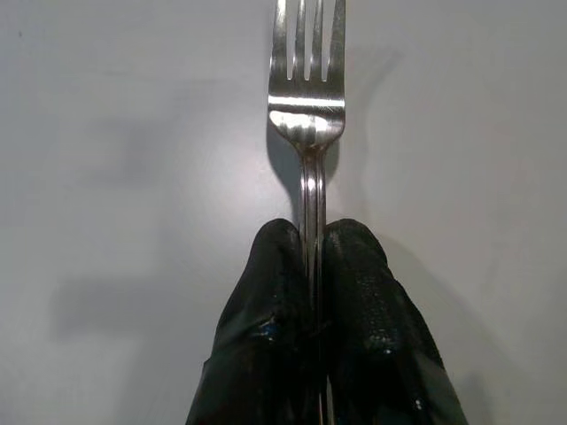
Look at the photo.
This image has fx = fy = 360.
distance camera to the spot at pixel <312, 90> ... 4.4 inches
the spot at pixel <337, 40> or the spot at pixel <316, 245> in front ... The spot at pixel <316, 245>
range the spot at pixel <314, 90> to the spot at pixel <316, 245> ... 2.0 inches
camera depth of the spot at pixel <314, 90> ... 4.4 inches
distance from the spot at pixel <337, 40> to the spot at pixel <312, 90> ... 0.8 inches
